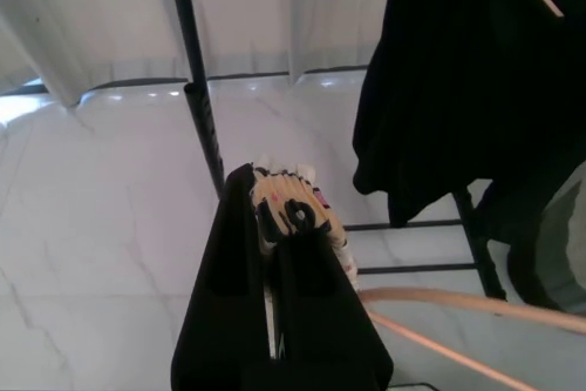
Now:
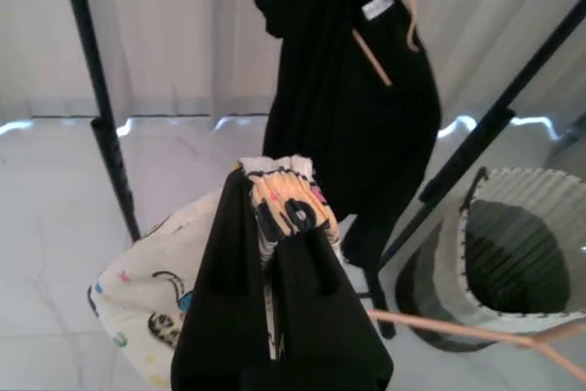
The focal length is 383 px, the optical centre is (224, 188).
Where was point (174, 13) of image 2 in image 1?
out of view
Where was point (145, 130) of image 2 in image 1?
[225, 92]
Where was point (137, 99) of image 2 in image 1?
[216, 59]
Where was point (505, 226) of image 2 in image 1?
out of view
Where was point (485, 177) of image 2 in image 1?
out of view
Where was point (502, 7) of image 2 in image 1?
out of view
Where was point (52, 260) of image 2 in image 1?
[142, 224]
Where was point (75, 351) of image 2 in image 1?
[168, 311]
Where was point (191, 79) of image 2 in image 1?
[272, 34]
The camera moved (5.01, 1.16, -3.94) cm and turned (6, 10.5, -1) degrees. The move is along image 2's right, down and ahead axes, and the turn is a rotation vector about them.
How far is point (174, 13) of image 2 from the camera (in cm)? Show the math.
Match in image 1: out of view, so can't triangulate
Estimated depth: about 128.0 cm
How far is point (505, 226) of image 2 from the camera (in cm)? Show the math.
Match in image 1: out of view, so can't triangulate
Estimated depth: about 116.7 cm
